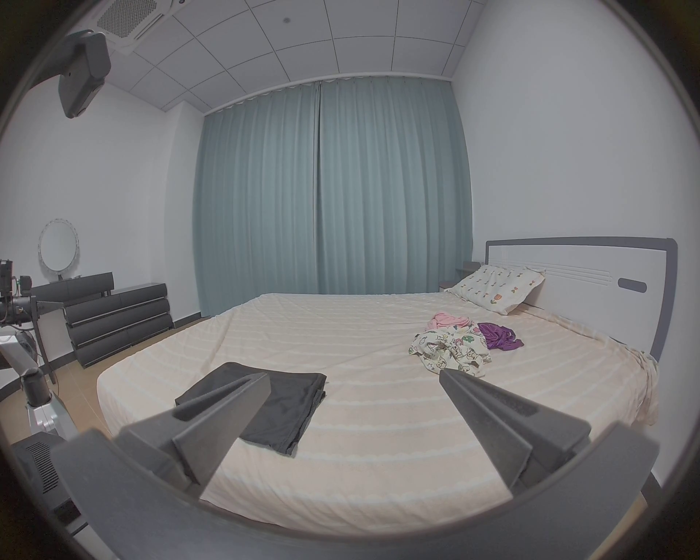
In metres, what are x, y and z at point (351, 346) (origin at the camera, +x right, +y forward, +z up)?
(0.006, 0.704, -0.253)

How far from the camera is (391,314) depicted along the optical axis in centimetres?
107.2

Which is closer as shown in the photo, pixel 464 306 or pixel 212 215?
pixel 464 306

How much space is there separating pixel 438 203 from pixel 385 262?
0.825m

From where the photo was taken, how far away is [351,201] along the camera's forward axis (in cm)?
179.5

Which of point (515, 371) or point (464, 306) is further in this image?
point (464, 306)

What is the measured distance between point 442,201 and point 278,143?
189.9 cm

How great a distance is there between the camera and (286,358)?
2.017 feet

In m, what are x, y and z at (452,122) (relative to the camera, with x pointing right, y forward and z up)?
(1.138, 1.550, 1.751)

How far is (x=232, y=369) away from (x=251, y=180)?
210.0 cm

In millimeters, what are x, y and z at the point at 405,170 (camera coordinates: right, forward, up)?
(563, 1698, 1104)

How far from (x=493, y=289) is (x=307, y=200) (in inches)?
71.24

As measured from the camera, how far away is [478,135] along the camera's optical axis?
52.43 inches

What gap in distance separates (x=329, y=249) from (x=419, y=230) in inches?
36.42

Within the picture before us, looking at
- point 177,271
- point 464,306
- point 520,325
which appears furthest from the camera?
point 177,271

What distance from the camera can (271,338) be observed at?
2.495ft

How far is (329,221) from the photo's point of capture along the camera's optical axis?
1.845 metres

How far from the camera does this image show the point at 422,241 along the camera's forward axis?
1796mm

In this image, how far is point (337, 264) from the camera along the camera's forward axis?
74.75 inches

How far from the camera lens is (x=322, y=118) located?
167.7 centimetres

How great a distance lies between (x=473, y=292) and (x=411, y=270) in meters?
0.728

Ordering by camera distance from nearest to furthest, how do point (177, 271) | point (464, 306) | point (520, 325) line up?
point (520, 325) → point (464, 306) → point (177, 271)

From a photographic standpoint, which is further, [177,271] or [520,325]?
[177,271]
